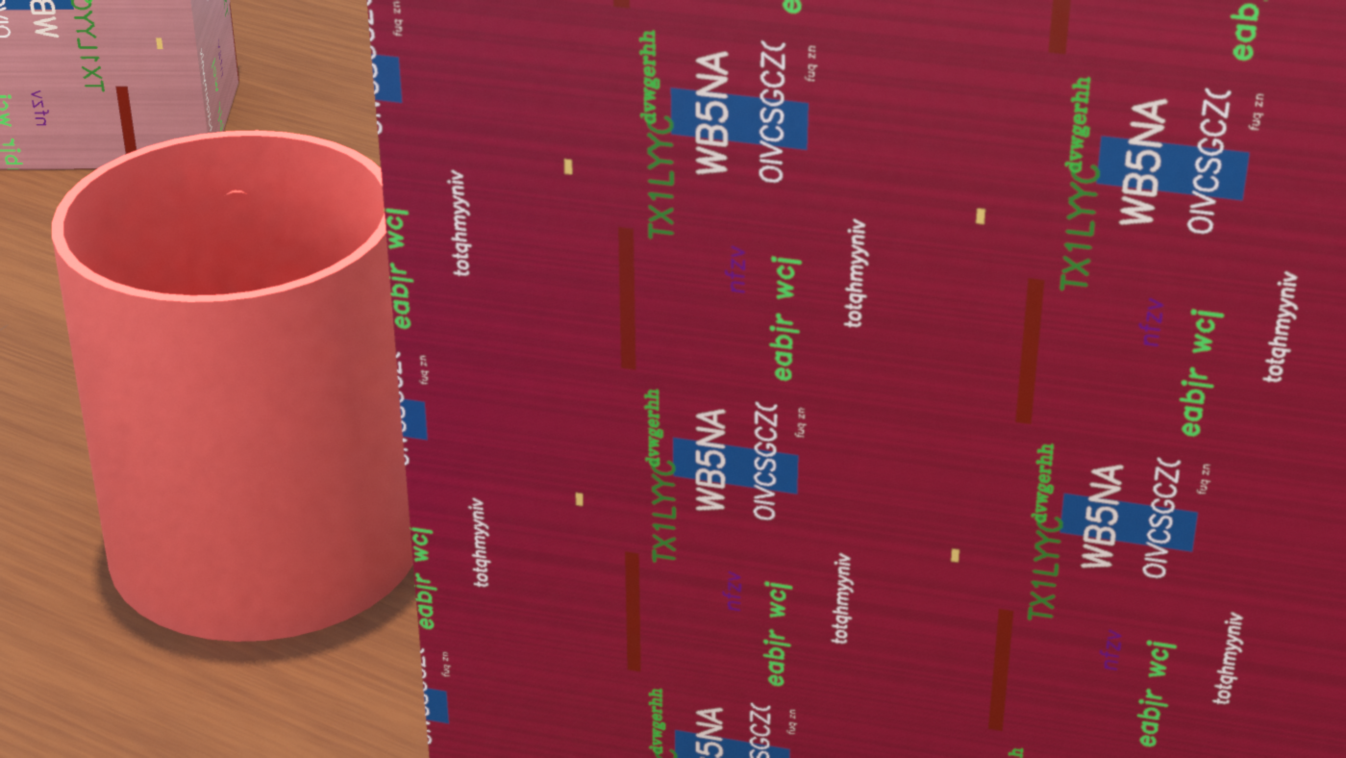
Estimate the camera's range to the mug located at (241, 387).
Options: 0.635 m | 1.356 m | 0.139 m | 0.297 m
Answer: 0.635 m
Along the viewing direction, how far away is the surface at (1031, 176)?
Options: 0.894 m | 0.444 m
Answer: 0.444 m
Is it more than 1 m from the camera to the surface at (612, 651)?
Options: No | Yes
Answer: No
What's the z-distance of the surface at (652, 470) from the camera?
Options: 0.503 m | 0.933 m
Answer: 0.503 m
Does the surface at (1199, 431) fall at a range of less than 0.3 m from the camera?
Options: Yes | No
Answer: No
How far into the scene is the surface at (1310, 579), counting from the camera?
Options: 0.477 m | 0.229 m
Answer: 0.477 m
